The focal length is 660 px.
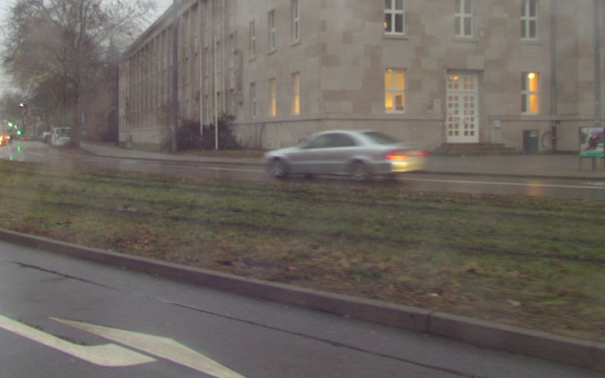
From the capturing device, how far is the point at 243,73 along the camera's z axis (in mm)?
39185

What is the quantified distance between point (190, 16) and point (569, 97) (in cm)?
2973

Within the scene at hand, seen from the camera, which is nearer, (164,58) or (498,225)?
(498,225)

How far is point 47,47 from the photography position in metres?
45.0

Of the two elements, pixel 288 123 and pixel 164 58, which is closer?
pixel 288 123

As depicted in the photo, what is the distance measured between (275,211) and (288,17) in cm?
2260

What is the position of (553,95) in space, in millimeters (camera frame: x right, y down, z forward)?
(11859, -4446, 33669)

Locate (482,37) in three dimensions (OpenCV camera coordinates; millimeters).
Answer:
(8273, -6905, 31943)

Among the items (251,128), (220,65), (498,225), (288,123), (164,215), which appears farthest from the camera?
(220,65)

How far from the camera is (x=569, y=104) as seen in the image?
108 feet

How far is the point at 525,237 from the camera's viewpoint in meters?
8.74

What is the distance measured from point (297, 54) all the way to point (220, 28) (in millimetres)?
14745

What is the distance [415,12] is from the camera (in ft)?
100

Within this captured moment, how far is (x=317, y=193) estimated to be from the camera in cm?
1567

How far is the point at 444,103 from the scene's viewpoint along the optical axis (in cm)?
3133

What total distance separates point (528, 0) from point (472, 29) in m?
3.38

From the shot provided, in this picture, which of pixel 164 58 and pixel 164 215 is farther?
pixel 164 58

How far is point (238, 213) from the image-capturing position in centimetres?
1165

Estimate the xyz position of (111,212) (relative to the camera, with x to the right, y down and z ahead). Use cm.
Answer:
(-329, 42, 1108)

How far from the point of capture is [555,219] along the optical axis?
35.2ft

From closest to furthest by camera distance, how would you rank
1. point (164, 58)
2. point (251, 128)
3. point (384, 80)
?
point (384, 80), point (251, 128), point (164, 58)

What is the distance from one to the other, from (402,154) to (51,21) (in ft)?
132

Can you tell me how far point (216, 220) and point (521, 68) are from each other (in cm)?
2617
